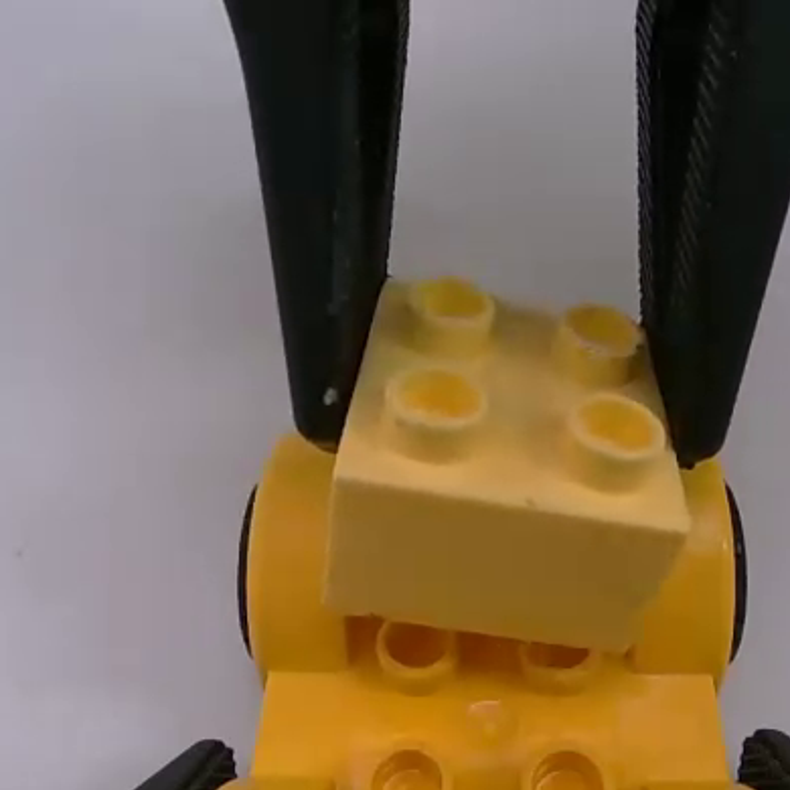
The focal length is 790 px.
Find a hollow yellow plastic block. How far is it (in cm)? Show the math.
Pixel: (509, 501)
Edges: (340, 440), (681, 487)
Size in pixels = √((681 − 340)² + (487 − 440)²) = 344 px
Actual size ≈ 3.2 cm
Distance = focal length × actual size / size in pixels = 790 × 3.2 / 344 = 7.3 cm
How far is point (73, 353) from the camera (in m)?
0.153
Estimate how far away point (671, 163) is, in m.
0.093
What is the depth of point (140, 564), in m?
0.124
